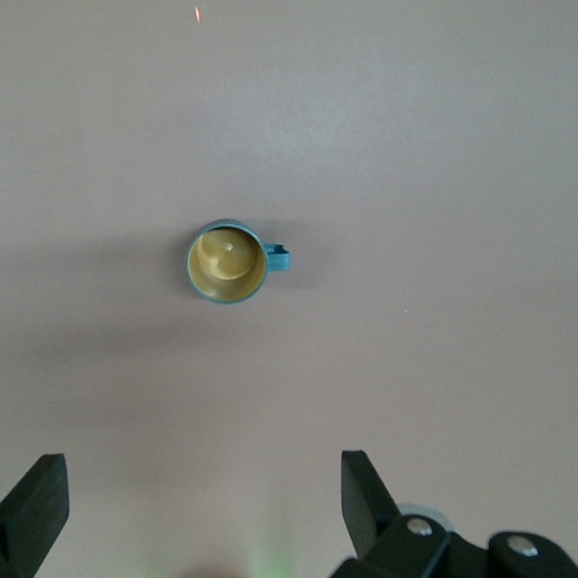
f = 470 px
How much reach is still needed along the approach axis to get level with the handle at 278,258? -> 0.354m
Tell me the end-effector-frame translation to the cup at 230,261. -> right: 0.009m, up: 0.049m, forward: 0.390m
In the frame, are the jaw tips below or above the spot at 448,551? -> above
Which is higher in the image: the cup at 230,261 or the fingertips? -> the cup at 230,261
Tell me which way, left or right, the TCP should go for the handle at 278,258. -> right
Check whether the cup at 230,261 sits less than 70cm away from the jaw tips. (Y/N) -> Y
